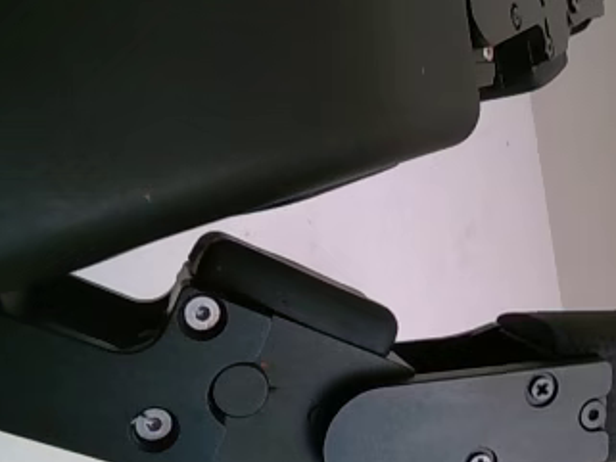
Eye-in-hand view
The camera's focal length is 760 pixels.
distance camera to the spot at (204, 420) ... 82 mm
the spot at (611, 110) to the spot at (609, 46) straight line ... 42 mm
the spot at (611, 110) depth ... 507 mm
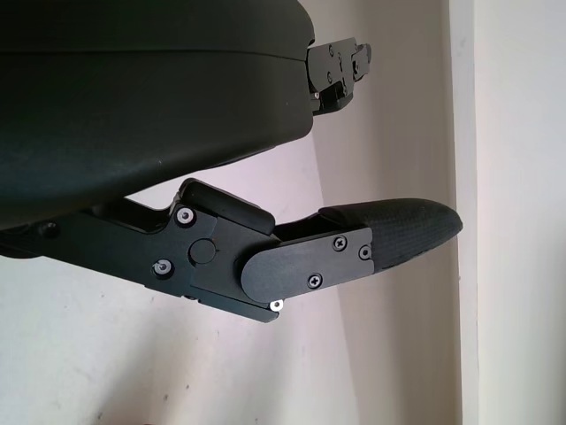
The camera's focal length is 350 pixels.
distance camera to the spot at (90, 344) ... 190 mm
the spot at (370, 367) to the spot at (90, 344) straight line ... 541 mm
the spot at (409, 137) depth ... 485 mm
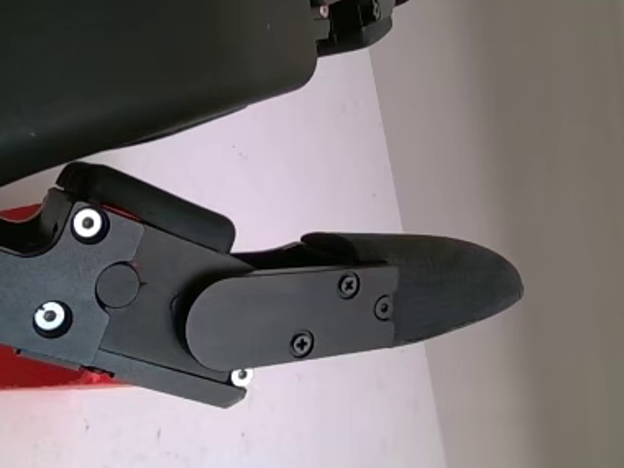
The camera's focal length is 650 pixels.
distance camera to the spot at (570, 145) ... 509 mm
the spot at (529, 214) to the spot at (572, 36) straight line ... 140 mm
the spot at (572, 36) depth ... 487 mm
